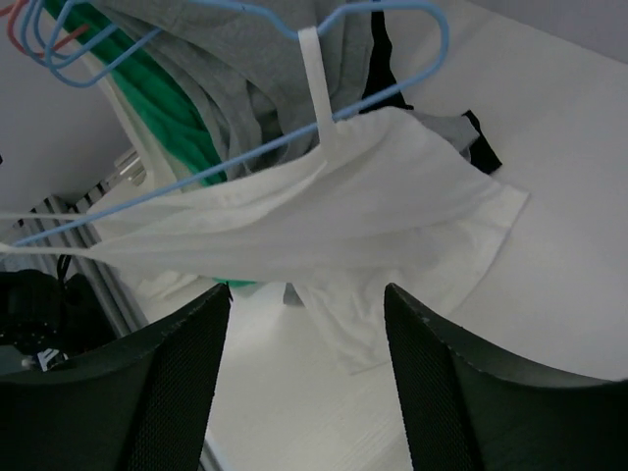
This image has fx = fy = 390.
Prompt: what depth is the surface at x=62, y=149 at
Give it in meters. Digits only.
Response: 0.664

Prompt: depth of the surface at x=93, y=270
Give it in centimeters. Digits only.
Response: 61.0

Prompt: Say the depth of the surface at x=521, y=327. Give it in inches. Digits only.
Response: 16.0

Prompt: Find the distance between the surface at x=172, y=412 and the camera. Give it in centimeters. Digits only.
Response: 9.1

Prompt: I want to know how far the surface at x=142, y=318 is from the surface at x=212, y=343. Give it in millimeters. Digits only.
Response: 484

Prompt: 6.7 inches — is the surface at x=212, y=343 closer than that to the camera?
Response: yes

